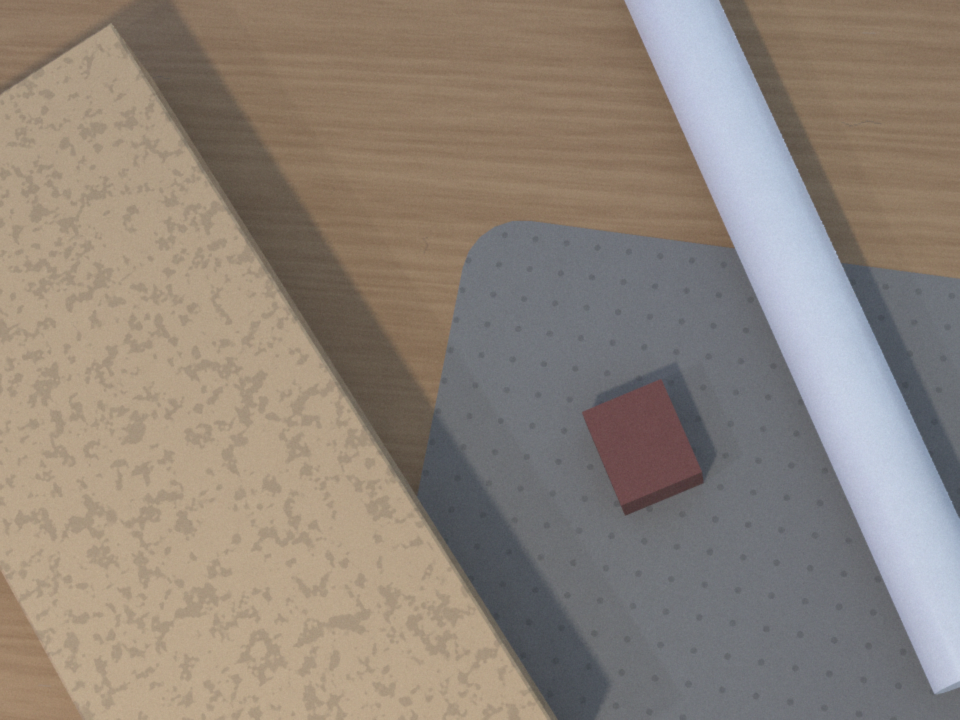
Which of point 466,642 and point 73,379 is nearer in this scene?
point 466,642

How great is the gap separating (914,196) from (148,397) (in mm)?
223

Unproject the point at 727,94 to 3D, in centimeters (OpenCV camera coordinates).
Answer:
(6.9, -7.4, 55.8)

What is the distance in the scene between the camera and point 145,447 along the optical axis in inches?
21.15

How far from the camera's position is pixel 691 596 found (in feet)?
1.796

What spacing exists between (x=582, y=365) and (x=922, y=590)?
11.6cm

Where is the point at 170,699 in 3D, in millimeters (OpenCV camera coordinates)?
(-80, 88, 518)

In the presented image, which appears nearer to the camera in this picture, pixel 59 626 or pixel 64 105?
pixel 59 626

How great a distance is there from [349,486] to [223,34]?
0.543 feet

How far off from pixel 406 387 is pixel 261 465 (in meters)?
0.061

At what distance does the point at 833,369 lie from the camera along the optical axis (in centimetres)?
53.3

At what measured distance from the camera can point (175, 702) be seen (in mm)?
517

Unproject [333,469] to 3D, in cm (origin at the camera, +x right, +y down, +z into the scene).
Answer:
(-3.9, 2.9, 52.8)

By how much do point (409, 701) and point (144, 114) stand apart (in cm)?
18.3

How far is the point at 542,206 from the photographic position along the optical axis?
584 millimetres

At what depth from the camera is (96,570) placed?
0.530m

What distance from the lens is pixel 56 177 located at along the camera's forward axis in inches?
22.14

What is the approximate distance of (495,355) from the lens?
1.882ft

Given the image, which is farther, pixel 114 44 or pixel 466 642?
pixel 114 44

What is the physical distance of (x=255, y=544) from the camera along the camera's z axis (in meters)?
0.526

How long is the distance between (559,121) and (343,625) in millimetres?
168
